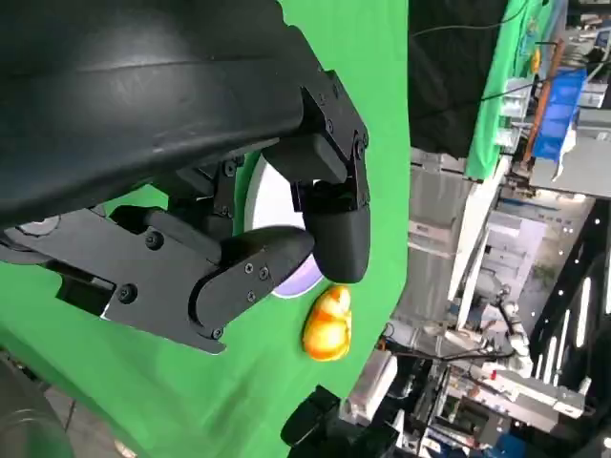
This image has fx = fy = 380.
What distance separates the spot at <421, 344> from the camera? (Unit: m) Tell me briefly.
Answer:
It's 3.11m away.
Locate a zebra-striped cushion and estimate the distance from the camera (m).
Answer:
I don't see a zebra-striped cushion.
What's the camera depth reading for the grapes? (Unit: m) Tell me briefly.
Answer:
I can't see the grapes here.
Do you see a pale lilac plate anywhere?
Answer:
Yes
